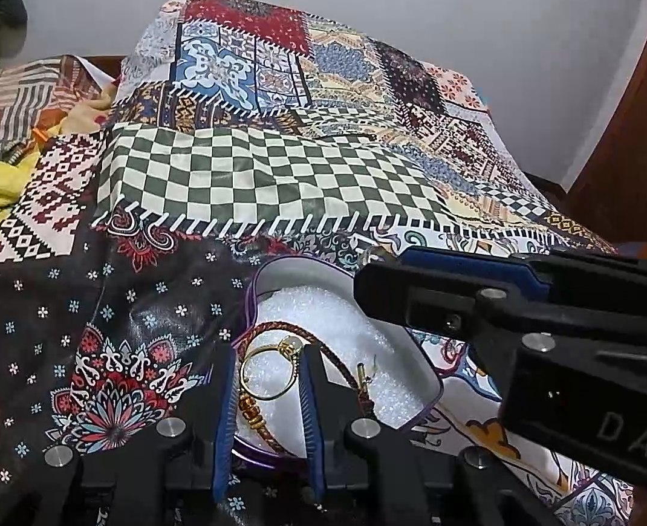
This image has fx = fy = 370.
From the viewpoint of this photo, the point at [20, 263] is 16 cm away.
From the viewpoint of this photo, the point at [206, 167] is 24 cm away.
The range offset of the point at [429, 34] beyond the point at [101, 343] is 118 cm.
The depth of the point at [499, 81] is 153 cm.
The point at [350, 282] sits 18 cm from the camera.
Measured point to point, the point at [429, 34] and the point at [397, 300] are 162 cm apart.
